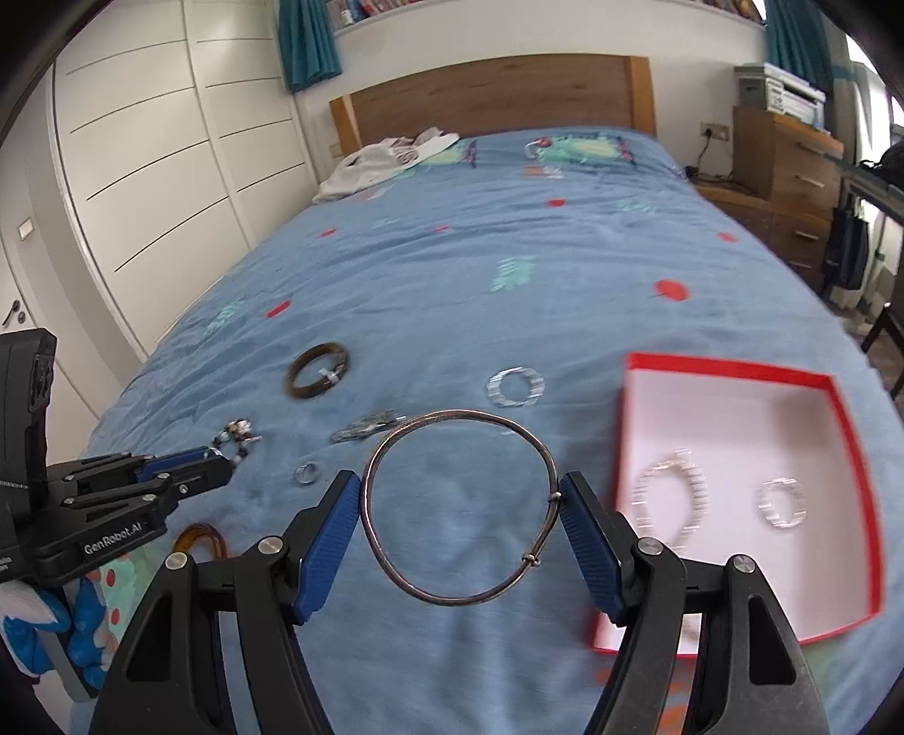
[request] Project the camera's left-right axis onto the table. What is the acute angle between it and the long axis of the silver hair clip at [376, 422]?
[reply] approx. 18°
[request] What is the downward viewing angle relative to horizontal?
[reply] approx. 40°
